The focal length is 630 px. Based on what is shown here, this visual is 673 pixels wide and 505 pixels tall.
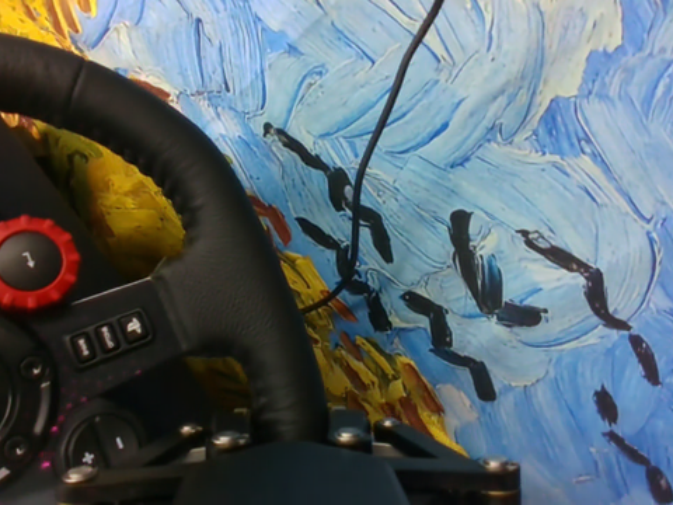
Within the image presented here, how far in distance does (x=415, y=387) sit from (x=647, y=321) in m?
0.120

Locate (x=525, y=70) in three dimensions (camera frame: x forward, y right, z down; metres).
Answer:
(0.307, 0.089, -0.086)

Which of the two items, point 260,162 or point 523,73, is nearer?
point 523,73

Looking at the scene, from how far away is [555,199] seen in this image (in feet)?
1.045

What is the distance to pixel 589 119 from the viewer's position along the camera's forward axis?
1.011 feet

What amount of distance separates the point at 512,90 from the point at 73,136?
0.796 feet

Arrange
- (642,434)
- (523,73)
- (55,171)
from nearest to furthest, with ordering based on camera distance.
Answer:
(523,73) → (642,434) → (55,171)

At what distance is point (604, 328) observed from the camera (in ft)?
1.078

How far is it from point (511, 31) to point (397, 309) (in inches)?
5.88

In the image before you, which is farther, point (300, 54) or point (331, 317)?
point (331, 317)

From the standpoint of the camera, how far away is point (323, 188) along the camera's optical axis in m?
0.338

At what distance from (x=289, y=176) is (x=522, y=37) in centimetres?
13.2

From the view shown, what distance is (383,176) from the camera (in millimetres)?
331

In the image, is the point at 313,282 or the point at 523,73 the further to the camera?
the point at 313,282

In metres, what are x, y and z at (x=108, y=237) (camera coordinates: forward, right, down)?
(0.373, -0.137, -0.009)

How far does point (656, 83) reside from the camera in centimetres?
30.0

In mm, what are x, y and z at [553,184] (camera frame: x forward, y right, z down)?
(317, 106, -33)

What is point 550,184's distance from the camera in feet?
1.041

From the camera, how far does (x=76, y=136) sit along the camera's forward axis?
14.20 inches

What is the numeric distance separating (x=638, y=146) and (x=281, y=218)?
0.586 ft

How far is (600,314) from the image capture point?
12.88 inches

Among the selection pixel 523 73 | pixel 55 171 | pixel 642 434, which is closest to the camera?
pixel 523 73

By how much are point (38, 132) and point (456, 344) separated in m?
0.270
